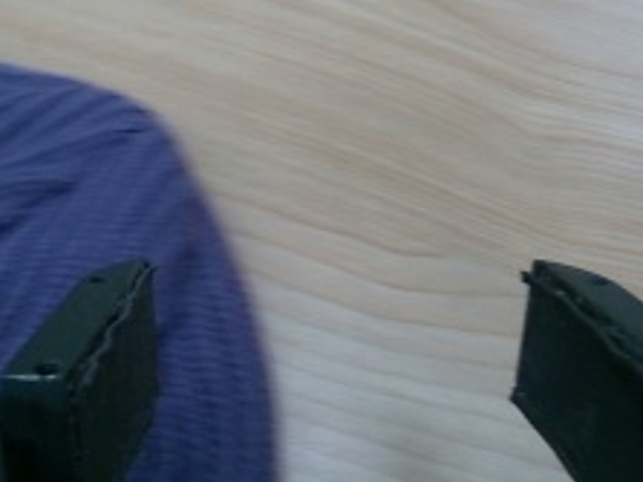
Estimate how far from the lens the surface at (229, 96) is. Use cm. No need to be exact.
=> The depth is 18cm.
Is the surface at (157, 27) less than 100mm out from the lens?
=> no
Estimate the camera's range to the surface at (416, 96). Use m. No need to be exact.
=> Maybe 0.19m.
